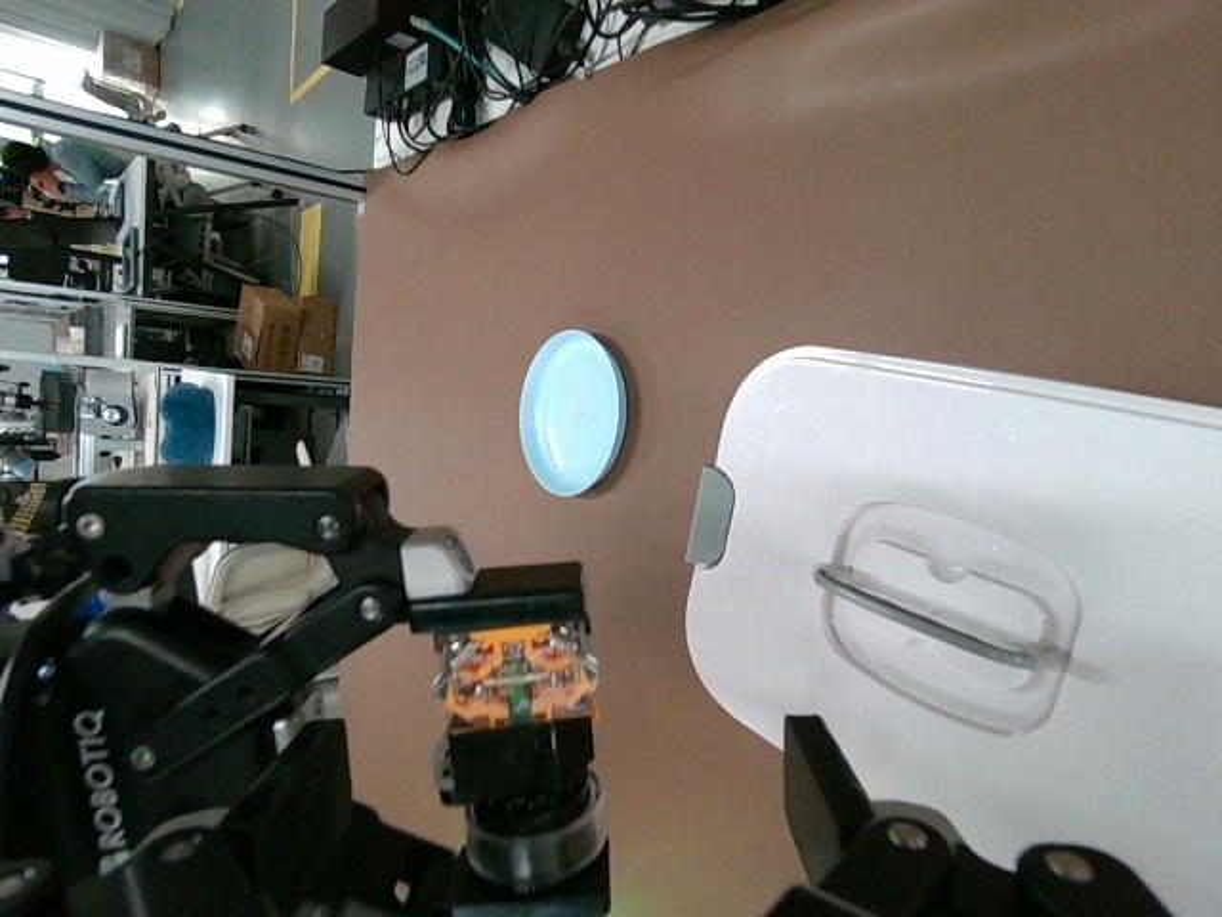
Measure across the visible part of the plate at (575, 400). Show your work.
Actual span: about 18.3 cm
Edge pixels: (572, 331), (572, 495)
Span in the image = 495 - 331 = 164 px
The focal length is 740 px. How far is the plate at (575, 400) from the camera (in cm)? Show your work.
Depth = focal length * actual span / span in the image = 740 * 18.3 / 164 = 82.6 cm
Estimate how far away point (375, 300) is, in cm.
128.9
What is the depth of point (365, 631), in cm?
15.9
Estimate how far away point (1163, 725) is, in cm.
29.6
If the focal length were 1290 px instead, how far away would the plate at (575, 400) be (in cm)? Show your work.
Depth = focal length * actual span / span in the image = 1290 * 18.3 / 164 = 143.9 cm
